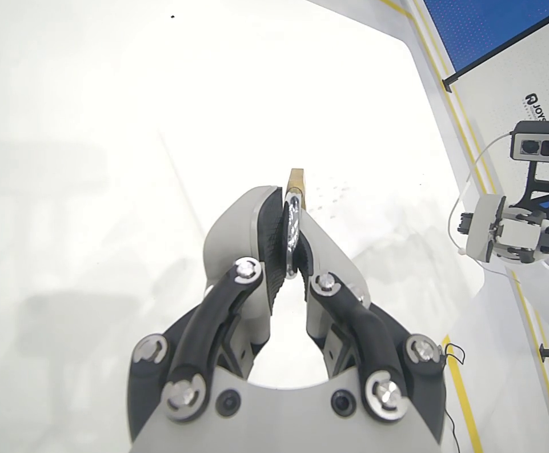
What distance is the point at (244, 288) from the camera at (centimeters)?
8.9
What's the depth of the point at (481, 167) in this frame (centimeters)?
240.6
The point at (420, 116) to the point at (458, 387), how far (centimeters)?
161.3
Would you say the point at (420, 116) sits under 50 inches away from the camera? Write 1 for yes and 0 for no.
1
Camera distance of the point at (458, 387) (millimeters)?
1444
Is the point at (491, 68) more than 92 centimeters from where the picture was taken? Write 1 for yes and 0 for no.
1
